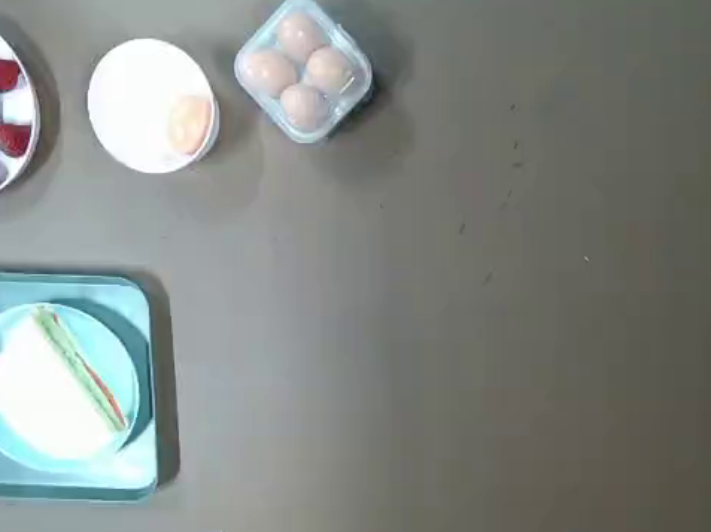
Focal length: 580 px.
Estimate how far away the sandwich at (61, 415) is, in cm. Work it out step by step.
Real span ~ 13.9 cm
Edges: (3, 348), (95, 454)
Apparent span = sqrt((95 - 3)**2 + (454 - 348)**2) = 140 px
Distance from the camera = focal length * real span / apparent span = 580 * 13.9 / 140 = 57.6 cm
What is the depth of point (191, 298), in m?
0.61
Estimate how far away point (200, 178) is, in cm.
58.7
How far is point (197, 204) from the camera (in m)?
0.59
